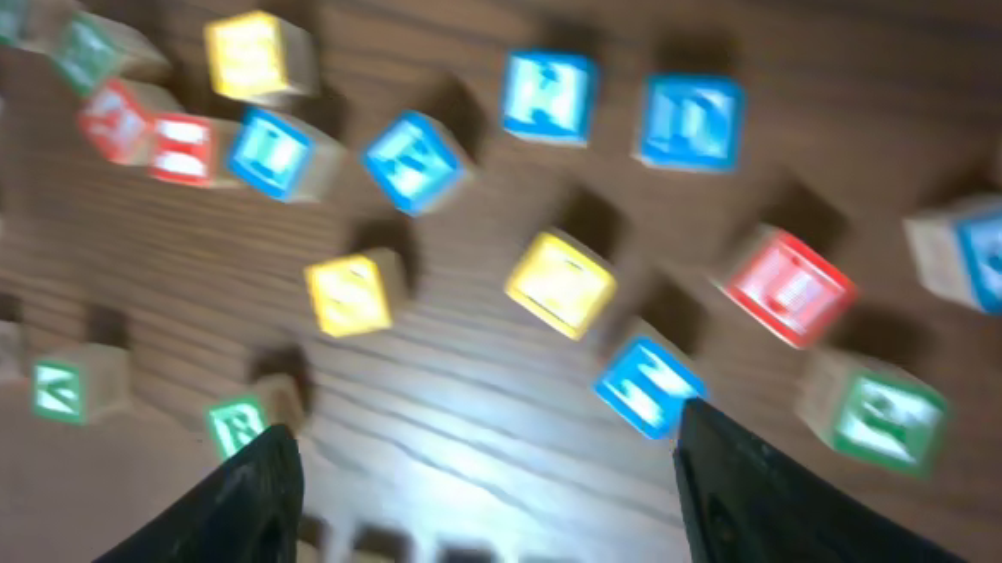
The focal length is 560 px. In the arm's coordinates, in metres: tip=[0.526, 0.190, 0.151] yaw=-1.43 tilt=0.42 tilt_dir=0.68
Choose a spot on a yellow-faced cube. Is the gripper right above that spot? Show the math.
Yellow-faced cube: at (357, 285)
Where the gripper would land: (544, 320)
Offset right in the image ~ -0.078 m
Offset up in the image ~ 0.011 m
Image right, in the arm's axes = (cos(yaw), sin(yaw)) = (cos(-1.43), sin(-1.43)) = (0.140, -0.990)
Image up, in the arm's axes = (-sin(yaw), cos(yaw)) = (0.990, 0.140)
Move = offset right * image right + offset up * image up = -0.078 * (0.140, -0.990) + 0.011 * (0.990, 0.140) = (0.000, 0.079) m
New position = tip + move = (0.526, 0.190) + (0.000, 0.079) = (0.526, 0.269) m
Distance to move = sqrt(0.000**2 + 0.079**2) = 0.079 m
Lined up (within 0.02 m)? 0.079 >= 0.02, so no
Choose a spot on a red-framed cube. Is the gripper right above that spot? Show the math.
Red-framed cube: at (788, 287)
Where the gripper would land: (544, 320)
Offset right in the image ~ 0.086 m
Offset up in the image ~ 0.016 m
Image right, in the arm's axes = (cos(yaw), sin(yaw)) = (cos(-1.43), sin(-1.43)) = (0.140, -0.990)
Image up, in the arm's axes = (-sin(yaw), cos(yaw)) = (0.990, 0.140)
Move = offset right * image right + offset up * image up = 0.086 * (0.140, -0.990) + 0.016 * (0.990, 0.140) = (0.028, -0.083) m
New position = tip + move = (0.526, 0.190) + (0.028, -0.083) = (0.554, 0.107) m
Distance to move = sqrt(0.028**2 + (-0.083)**2) = 0.088 m
Lined up (within 0.02 m)? 0.088 >= 0.02, so no
